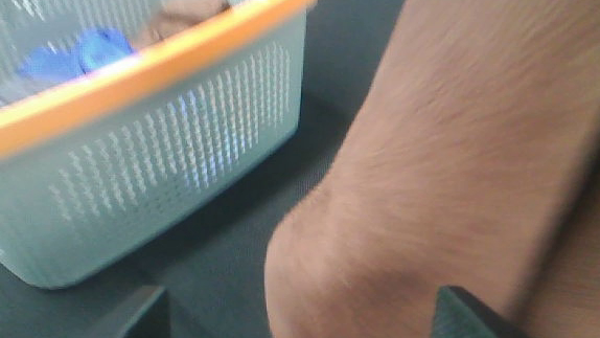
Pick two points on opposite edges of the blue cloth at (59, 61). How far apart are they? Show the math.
True size ≈ 11.2 cm
Edges: (22, 76), (125, 37)
Size in pixels = √((125 - 22)² + (76 - 37)²) = 110 px
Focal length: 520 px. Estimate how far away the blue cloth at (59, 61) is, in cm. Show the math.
Depth = focal length × true size / size in pixels = 520 × 11.2 / 110 = 52.9 cm
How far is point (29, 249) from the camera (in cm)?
39.7
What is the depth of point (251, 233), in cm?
50.0
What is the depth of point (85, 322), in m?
0.43
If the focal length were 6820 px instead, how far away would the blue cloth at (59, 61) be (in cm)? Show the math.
Depth = focal length × true size / size in pixels = 6820 × 11.2 / 110 = 694.4 cm
